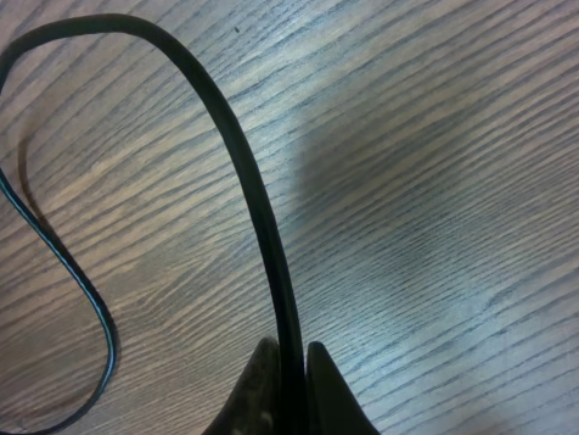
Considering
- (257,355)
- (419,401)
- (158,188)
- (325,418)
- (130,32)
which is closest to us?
(325,418)

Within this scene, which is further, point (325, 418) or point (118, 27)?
point (118, 27)

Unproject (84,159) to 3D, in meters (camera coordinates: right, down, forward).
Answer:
(-0.106, -0.030, 0.207)

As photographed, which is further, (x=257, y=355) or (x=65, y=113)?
(x=65, y=113)

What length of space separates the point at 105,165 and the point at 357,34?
141 millimetres

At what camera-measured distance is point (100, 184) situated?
0.21 metres

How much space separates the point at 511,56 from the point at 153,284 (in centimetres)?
21.3

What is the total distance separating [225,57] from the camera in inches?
7.26

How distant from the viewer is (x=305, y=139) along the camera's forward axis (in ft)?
0.63

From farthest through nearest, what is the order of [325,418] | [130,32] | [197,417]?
1. [197,417]
2. [130,32]
3. [325,418]

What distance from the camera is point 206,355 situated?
235mm

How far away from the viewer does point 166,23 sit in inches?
7.20

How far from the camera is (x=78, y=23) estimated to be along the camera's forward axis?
187 mm

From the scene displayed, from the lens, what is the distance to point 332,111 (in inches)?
7.31

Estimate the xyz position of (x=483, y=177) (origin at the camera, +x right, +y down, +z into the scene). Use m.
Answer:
(0.094, -0.019, 0.186)

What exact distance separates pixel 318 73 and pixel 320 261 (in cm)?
9.4

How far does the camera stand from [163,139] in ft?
0.65

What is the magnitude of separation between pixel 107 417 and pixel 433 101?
271 millimetres

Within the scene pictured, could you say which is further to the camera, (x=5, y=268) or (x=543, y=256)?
(x=5, y=268)

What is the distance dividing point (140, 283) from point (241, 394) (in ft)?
0.57

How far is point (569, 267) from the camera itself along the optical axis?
194mm

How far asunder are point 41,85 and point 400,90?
6.91 inches

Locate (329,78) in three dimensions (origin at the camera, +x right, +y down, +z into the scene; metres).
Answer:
(0.019, -0.064, 0.182)
